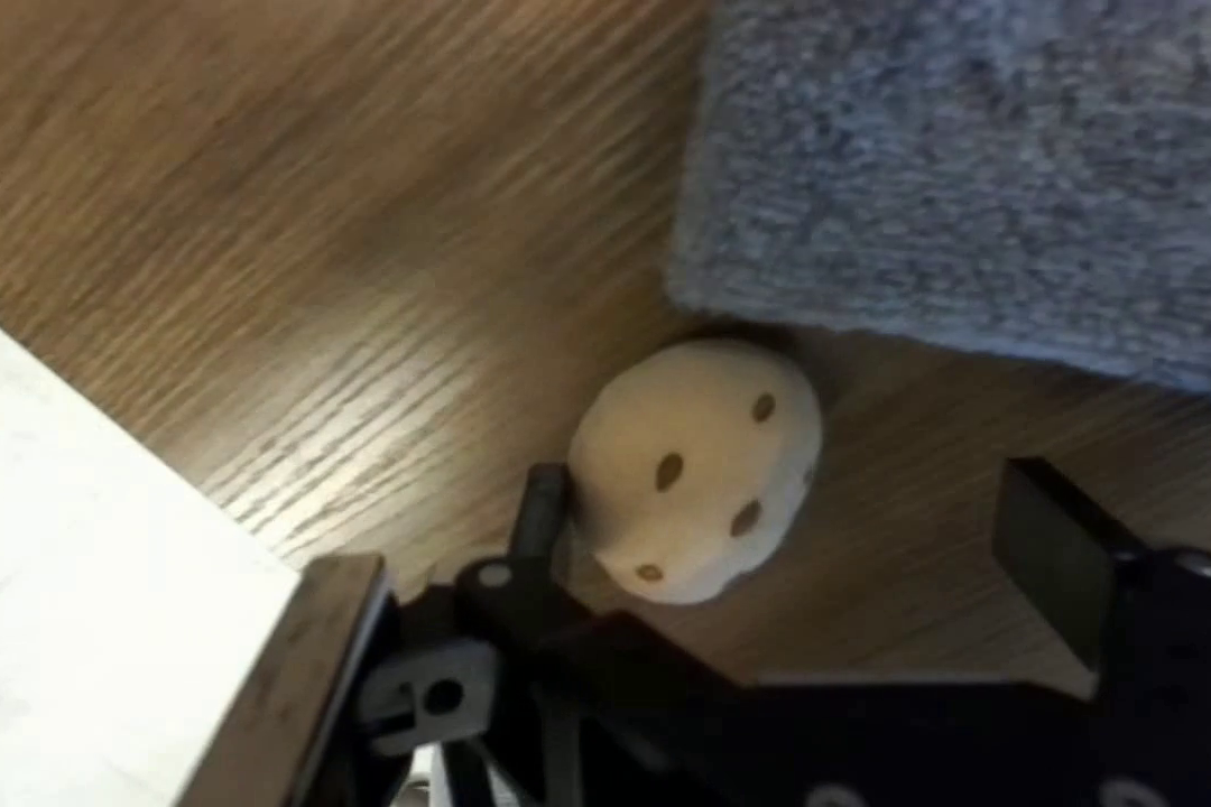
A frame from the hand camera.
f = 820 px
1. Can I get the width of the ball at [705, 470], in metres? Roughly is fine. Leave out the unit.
0.04
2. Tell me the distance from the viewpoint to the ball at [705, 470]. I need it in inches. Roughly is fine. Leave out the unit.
6
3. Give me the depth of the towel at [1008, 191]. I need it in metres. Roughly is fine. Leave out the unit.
0.12
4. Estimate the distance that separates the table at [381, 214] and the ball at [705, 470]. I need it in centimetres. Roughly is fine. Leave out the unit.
8
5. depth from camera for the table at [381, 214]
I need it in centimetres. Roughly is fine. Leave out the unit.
16
